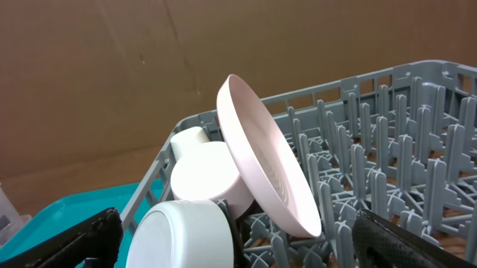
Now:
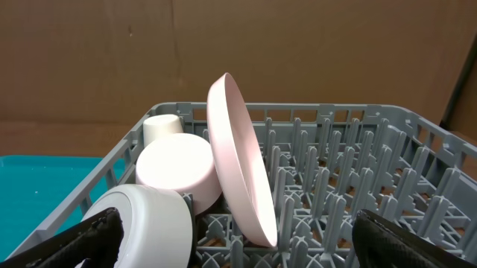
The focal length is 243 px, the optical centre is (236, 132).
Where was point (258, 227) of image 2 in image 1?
[293, 220]
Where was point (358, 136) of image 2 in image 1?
[392, 103]
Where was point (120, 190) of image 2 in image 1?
[157, 209]
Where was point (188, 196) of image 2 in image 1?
[222, 202]
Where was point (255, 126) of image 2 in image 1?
[277, 118]
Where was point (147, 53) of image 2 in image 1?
[162, 75]
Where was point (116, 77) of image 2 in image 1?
[140, 104]
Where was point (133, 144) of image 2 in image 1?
[166, 163]
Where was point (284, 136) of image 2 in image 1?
[312, 121]
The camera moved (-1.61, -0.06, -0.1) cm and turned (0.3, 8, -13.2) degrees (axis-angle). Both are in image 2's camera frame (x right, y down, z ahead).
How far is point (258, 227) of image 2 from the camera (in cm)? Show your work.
Same point in image 1: (293, 220)
Lens distortion: small
Corrected for the turn = (293, 220) rotated by (-0.3, -8, 13.2) degrees = (237, 227)
Parallax in x = 237 − 258 = -21 px
Pixels from centre = 237 − 236 = 1 px
Depth = (focal length × move right − pixels from centre × move ahead) ÷ parallax = (243 × (-1.61) − 1 × (-0.1)) ÷ (-21) = (-391.23 − (-0.1)) ÷ (-21) = -391.13 ÷ (-21) = 18.6 cm
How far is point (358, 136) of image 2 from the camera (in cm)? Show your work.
Same point in image 1: (392, 103)
Lens distortion: small
Corrected for the turn = (392, 103) rotated by (-0.3, -8, 13.2) degrees = (350, 136)
Parallax in x = 350 − 358 = -8 px, too small to triangulate
Depth by eye ≈ 49.5 cm
